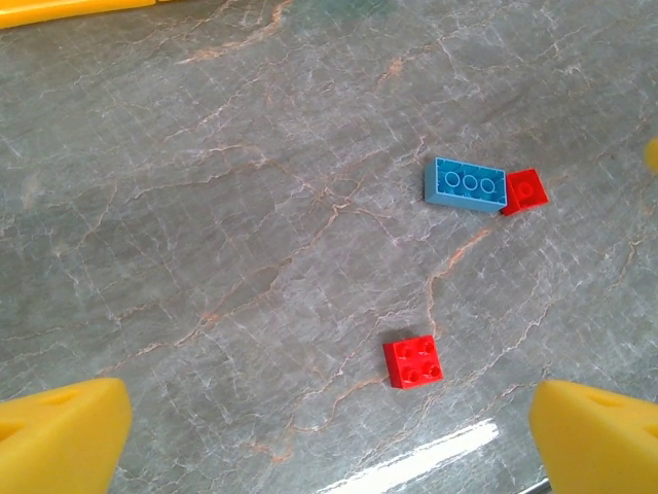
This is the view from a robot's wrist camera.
> Does a push to the right in the image carry the small red brick near 524,190 toward or away from the red square brick near 413,362?
Away from
> When pixel columns are numbered from the left, which object has the smaller column index, the red square brick near 413,362 or the small red brick near 524,190?
The red square brick
